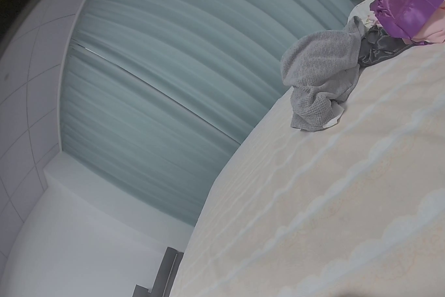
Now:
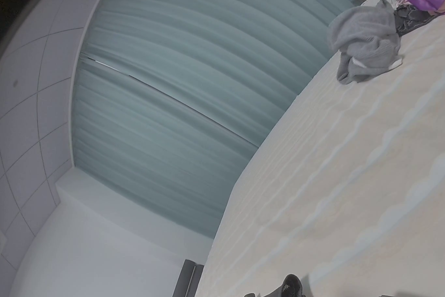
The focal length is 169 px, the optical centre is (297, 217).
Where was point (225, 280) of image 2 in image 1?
[188, 289]
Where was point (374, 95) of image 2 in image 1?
[297, 164]
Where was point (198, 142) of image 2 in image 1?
[183, 135]
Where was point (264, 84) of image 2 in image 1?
[250, 81]
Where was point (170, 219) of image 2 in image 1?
[155, 206]
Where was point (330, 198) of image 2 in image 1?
[238, 267]
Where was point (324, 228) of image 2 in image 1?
[229, 291]
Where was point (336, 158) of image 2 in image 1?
[252, 228]
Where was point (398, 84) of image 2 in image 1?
[315, 161]
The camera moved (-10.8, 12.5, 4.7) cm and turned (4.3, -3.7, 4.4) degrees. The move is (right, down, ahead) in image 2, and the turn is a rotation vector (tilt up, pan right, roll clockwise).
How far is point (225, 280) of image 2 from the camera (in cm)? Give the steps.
Same point in image 1: (188, 289)
Lens distortion: too large to triangulate
Depth by eye ≈ 41.4 cm
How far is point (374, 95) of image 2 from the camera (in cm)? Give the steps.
Same point in image 1: (297, 164)
Lens distortion: too large to triangulate
Depth by eye ≈ 21.2 cm
